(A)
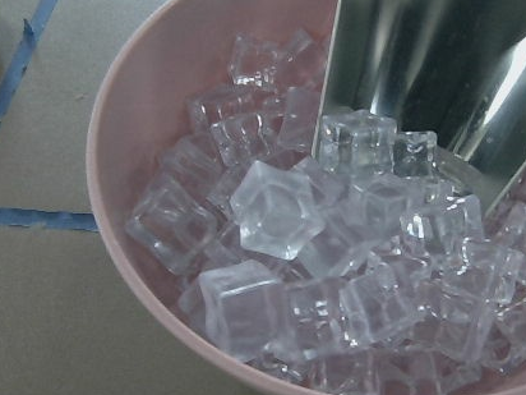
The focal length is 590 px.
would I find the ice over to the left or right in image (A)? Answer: right
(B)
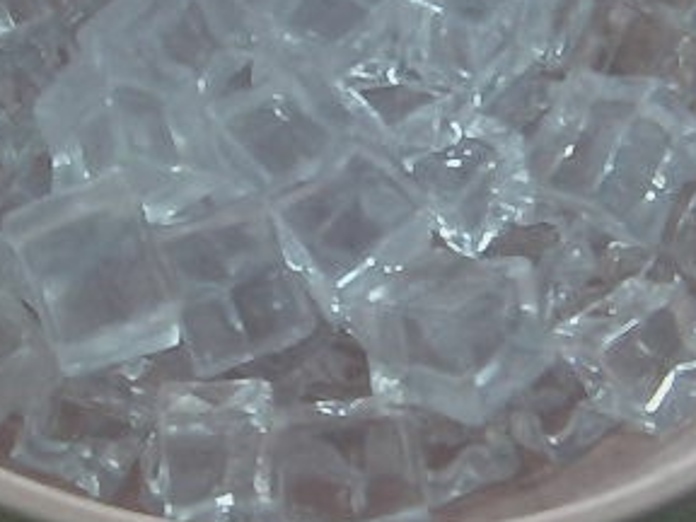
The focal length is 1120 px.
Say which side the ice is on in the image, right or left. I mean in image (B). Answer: left
